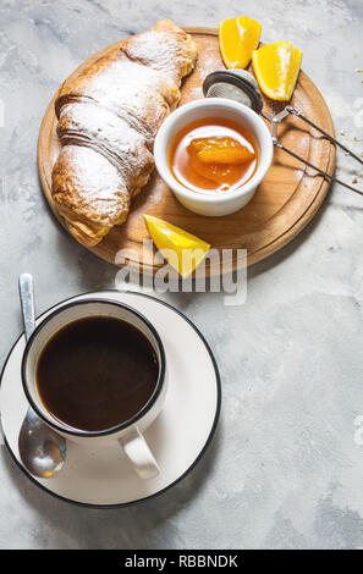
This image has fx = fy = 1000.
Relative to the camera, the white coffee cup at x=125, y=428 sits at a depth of 58.8cm.
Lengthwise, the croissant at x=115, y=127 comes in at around 16.1cm.
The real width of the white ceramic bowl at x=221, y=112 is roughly 8.0cm.
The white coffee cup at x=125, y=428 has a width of 8.4cm.
